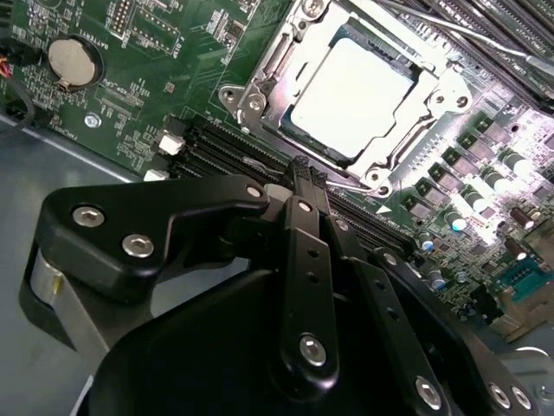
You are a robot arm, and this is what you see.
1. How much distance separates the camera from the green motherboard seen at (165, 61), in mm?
It's about 154 millimeters away.
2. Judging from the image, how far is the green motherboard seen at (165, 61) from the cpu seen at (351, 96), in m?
Approximately 0.085 meters.
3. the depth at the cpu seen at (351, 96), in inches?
Close to 6.0 inches.
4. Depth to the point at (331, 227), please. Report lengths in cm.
11.9 centimeters.
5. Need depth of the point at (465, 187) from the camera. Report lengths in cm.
The point at (465, 187) sits about 18.2 centimeters away.
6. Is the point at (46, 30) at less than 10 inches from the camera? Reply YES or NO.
YES.
